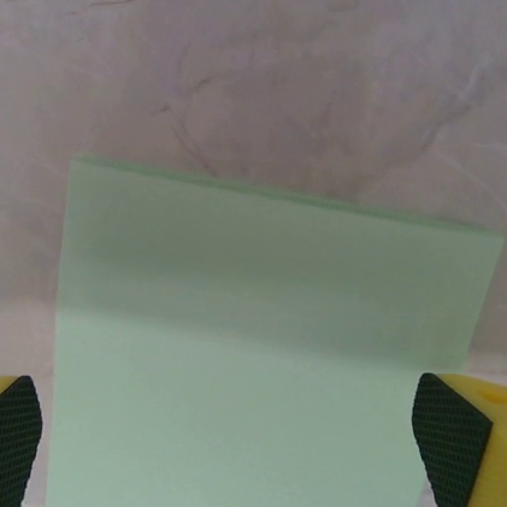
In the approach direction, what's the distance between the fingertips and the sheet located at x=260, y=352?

2.0 cm

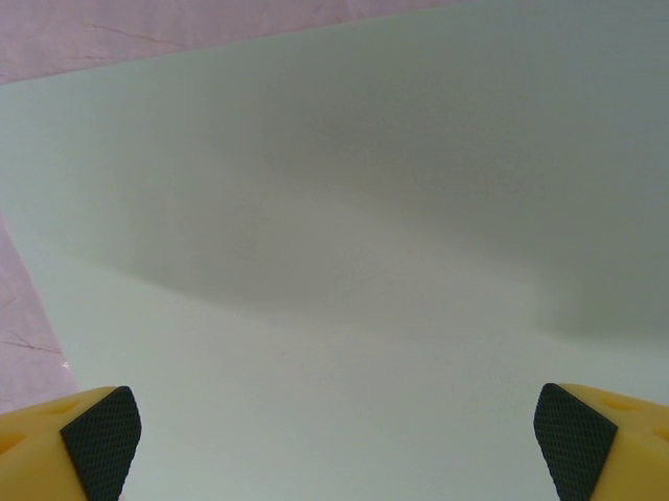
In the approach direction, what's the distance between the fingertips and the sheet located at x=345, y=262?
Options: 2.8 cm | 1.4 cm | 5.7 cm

2.8 cm

